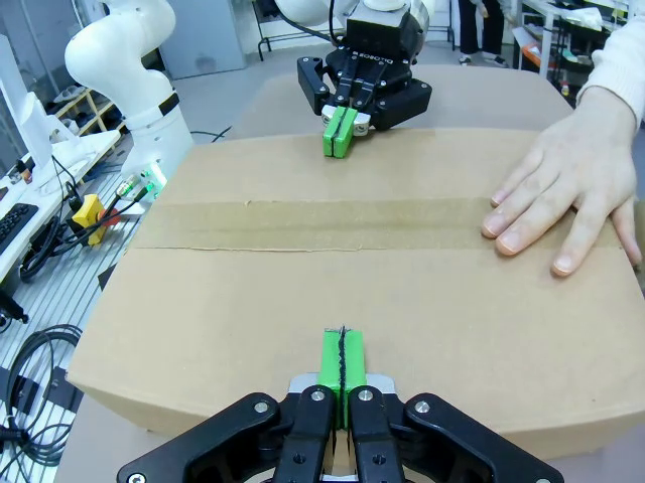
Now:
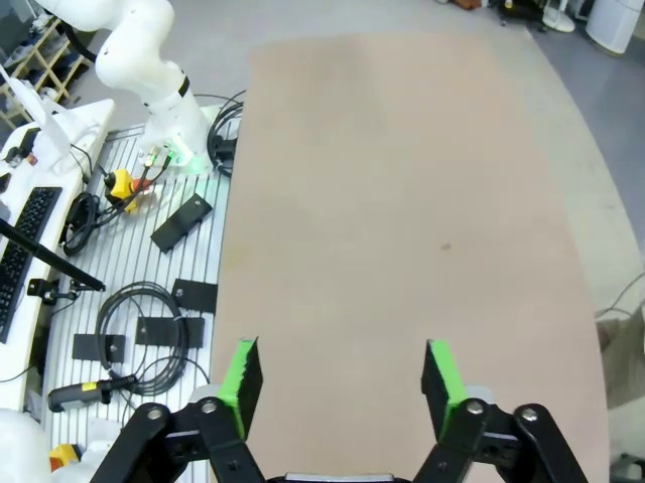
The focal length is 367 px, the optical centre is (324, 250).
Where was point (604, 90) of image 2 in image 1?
out of view
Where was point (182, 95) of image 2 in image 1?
[165, 112]
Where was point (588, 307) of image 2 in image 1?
out of view
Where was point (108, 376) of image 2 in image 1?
[6, 423]
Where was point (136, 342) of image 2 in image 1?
[45, 395]
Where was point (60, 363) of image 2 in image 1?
out of view
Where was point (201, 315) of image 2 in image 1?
hidden
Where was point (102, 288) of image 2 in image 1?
[22, 318]
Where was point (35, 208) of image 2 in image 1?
[7, 222]
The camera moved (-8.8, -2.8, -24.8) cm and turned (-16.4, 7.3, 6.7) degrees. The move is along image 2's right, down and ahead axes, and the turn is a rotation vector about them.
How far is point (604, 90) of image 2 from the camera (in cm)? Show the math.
Same point in image 1: out of view, so can't triangulate
Estimated depth: about 184.3 cm
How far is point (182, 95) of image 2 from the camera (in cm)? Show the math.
Same point in image 1: (165, 112)
Lens distortion: too large to triangulate
Estimated depth: about 71.9 cm
